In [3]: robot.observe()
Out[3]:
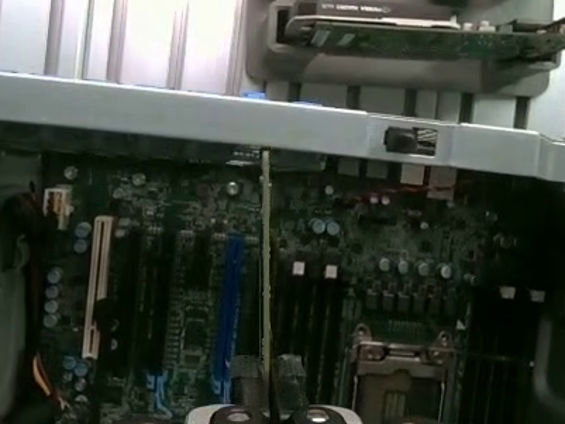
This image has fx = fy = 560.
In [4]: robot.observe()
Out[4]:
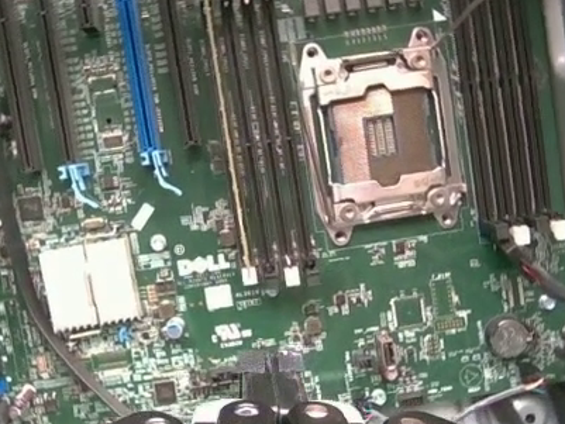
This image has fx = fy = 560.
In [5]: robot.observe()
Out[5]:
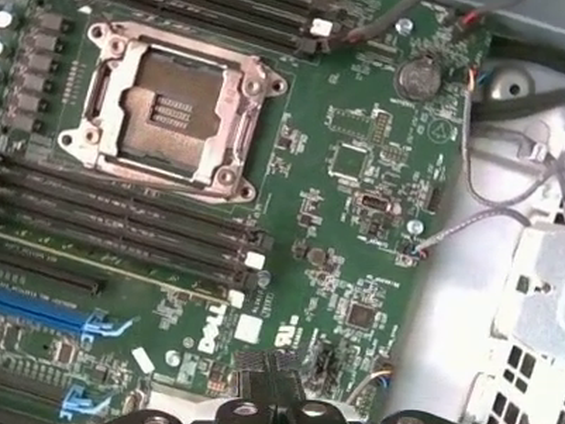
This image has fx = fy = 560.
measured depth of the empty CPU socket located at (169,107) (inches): 10.9
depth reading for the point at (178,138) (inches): 10.9
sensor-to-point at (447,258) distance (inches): 11.9
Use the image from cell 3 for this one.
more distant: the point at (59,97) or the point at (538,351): point at (538,351)
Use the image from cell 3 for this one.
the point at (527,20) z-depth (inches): 14.9
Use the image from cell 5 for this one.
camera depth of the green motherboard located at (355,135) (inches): 11.3
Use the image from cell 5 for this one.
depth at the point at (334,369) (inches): 11.6
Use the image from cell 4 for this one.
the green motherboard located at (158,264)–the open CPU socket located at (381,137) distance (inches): 5.2
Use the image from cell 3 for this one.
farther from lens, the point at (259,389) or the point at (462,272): point at (462,272)
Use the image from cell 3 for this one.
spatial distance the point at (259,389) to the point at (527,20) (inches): 13.6
